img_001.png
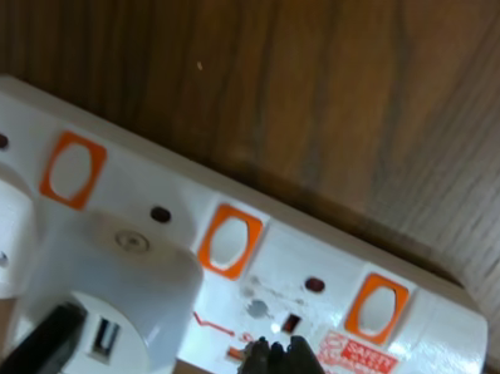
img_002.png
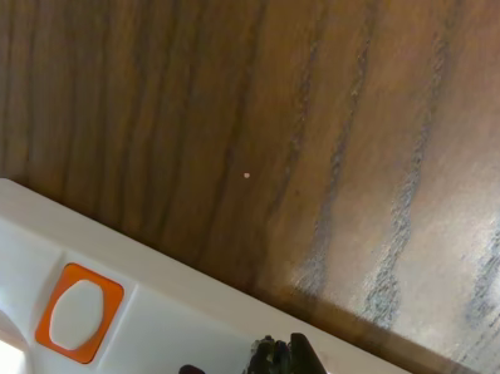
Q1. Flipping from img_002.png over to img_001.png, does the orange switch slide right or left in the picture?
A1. right

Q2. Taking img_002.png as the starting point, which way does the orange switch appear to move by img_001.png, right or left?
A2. right

